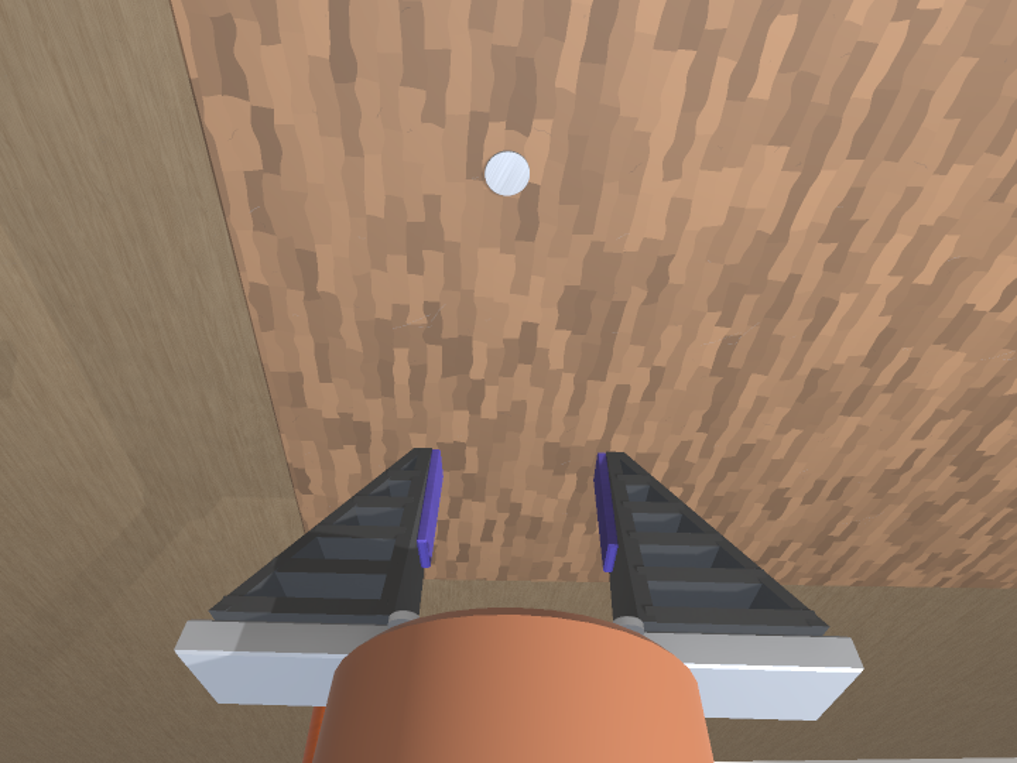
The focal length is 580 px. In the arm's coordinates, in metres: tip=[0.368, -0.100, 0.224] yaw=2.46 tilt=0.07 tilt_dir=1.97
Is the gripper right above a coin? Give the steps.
Coin: pixel (507, 173)
Going straight down, the gripper lands at: (498, 139)
Gap right in the picture ≈ 0.005 m
Gap up in the picture ≈ -0.017 m
Picture right, in the arm's axes = (cos(yaw), sin(yaw)) = (cos(2.46), sin(2.46)) = (-0.777, 0.630)
Picture up, in the arm's axes = (-sin(yaw), cos(yaw)) = (-0.630, -0.777)
Move = gap right · picture right + gap up · picture up = 0.005 · (-0.777, 0.630) + (-0.017) · (-0.630, -0.777) = (0.007, 0.016) m
Target = tip + move = (0.368, -0.100) + (0.007, 0.016) = (0.375, -0.084) m
Distance to move = √(0.007² + 0.016²) = 0.017 m
Lined up (within 0.02 m)? 0.017 < 0.02, so yes
